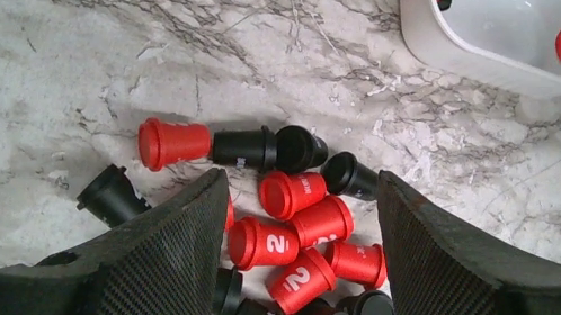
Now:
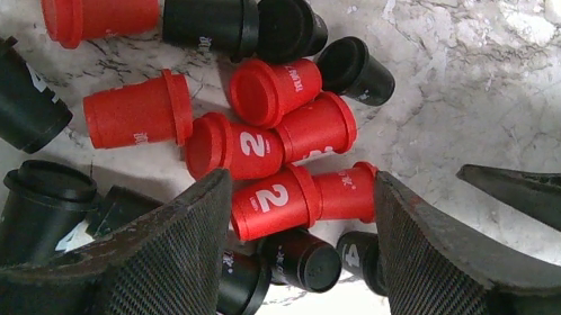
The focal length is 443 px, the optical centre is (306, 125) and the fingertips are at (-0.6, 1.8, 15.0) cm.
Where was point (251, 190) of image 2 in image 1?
[282, 277]
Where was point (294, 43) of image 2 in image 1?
[300, 159]
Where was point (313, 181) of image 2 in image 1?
[325, 260]
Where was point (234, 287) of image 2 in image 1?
out of view
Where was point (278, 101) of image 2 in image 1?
[292, 200]
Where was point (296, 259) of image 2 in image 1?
out of view
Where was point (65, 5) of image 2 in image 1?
[153, 144]
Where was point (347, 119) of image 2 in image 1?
[344, 213]
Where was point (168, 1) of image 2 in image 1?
[216, 136]
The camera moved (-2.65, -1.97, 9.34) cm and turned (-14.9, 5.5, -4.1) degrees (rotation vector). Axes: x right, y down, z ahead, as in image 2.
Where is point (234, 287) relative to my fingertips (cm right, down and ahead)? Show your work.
Same point in image 1: out of view, so can't triangulate
Depth: about 20.5 cm
Right of the camera = (x - centre x) * depth / focal length = (234 - 306) * 20.5 / 443 = -3.3 cm
Down from the camera = (y - centre y) * depth / focal length = (287 - 125) * 20.5 / 443 = 7.5 cm
Offset = (right, down, depth) - fingertips = (-3.3, 7.5, 20.5) - (-0.6, 1.8, 15.0) = (-2.7, 5.7, 5.5) cm
Would the fingertips close on that exact spot? no
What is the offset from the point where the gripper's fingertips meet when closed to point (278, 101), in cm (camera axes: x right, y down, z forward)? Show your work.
Same point in image 1: (292, 200)
Lens distortion: small
Corrected for the turn = (292, 200) rotated by (14.9, -5.5, 4.1) degrees = (248, 81)
Shift in x = 248 - 278 = -30 px
Pixels from centre = 248 - 306 = -58 px
Depth = (focal length * move right - pixels from centre * move ahead) / shift = (443 * (-2.65) - (-58) * 9.34) / (-30) = (-1173.95 - (-541.72)) / (-30) = -632.23 / (-30) = 21.1 cm
Right of the camera = (x - centre x) * depth / focal length = (278 - 306) * 21.1 / 443 = -1.3 cm
Down from the camera = (y - centre y) * depth / focal length = (101 - 125) * 21.1 / 443 = -1.1 cm
Offset = (right, down, depth) - fingertips = (-1.3, -1.1, 21.1) - (-0.6, 1.8, 15.0) = (-0.7, -2.9, 6.1) cm
Would the fingertips close on that exact spot? no
